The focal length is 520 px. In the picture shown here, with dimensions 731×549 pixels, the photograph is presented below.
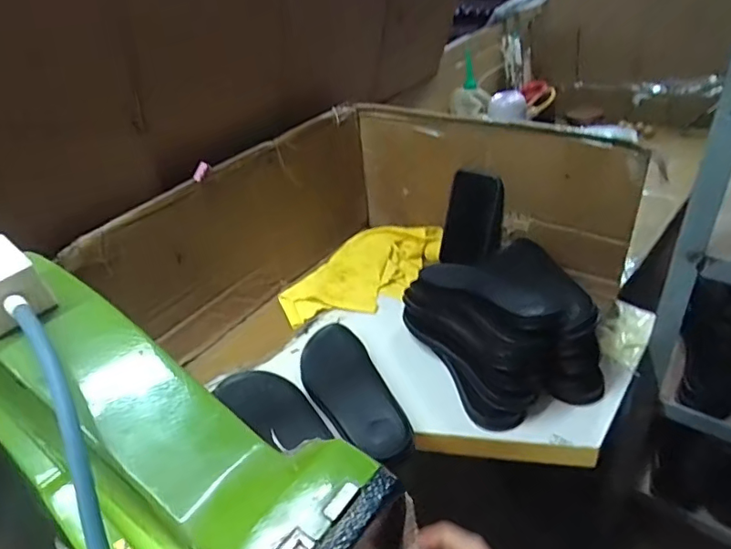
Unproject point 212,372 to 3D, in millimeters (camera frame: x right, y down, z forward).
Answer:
(-223, 143, 767)

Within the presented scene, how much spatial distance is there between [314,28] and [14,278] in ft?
2.923

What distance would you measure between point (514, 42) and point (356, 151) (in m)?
0.825

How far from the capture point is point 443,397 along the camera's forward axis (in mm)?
690

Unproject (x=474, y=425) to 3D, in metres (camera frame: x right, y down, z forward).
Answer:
(0.131, 0.182, 0.632)

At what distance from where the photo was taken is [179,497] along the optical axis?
232mm

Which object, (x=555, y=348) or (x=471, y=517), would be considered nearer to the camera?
(x=555, y=348)

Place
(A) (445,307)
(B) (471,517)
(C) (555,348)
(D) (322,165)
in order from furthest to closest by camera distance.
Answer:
(B) (471,517), (D) (322,165), (A) (445,307), (C) (555,348)

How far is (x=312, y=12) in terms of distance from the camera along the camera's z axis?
3.303 ft

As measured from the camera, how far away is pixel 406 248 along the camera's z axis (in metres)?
0.953

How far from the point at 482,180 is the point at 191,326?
1.683 ft

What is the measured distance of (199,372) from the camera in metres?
0.762

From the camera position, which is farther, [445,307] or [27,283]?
[445,307]

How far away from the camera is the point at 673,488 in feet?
2.745

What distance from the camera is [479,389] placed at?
0.637 m

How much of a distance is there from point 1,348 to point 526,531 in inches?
48.54

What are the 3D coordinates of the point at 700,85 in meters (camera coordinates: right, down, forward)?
(0.950, -0.536, 1.486)

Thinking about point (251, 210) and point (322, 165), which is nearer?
point (251, 210)

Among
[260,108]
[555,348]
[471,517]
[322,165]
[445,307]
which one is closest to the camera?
[555,348]

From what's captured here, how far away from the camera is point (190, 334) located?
2.514 feet

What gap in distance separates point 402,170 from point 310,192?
174 millimetres

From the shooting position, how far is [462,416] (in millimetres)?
651

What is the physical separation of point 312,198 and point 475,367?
0.471m
